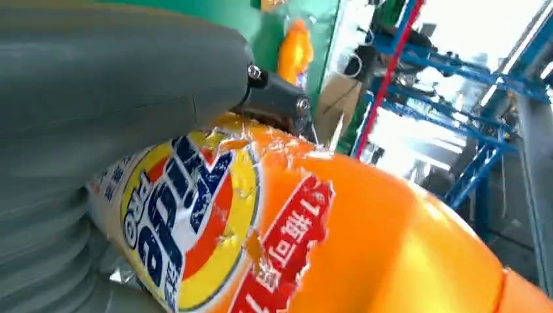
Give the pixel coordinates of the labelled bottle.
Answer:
[313, 241]

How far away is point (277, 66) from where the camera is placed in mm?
585
